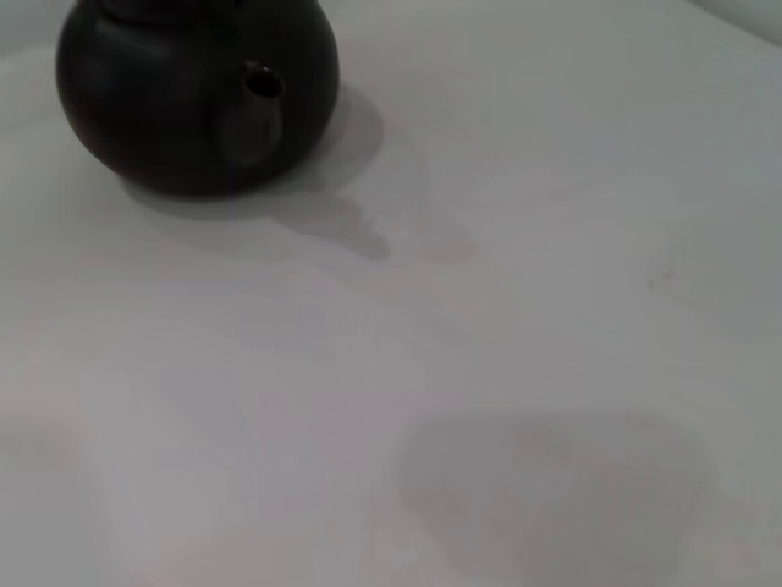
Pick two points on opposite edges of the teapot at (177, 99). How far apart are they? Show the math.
Actual size: about 12.6 cm
Edge pixels: (60, 99), (336, 99)
Size in the image = 336 - 60 = 276 px
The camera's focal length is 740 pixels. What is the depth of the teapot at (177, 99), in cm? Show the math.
Depth = focal length * actual size / size in the image = 740 * 12.6 / 276 = 33.8 cm
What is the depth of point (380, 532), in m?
0.247
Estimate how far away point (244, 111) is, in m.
0.291
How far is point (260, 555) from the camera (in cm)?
24.4
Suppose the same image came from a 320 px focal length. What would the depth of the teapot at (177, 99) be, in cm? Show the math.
Depth = focal length * actual size / size in the image = 320 * 12.6 / 276 = 14.6 cm
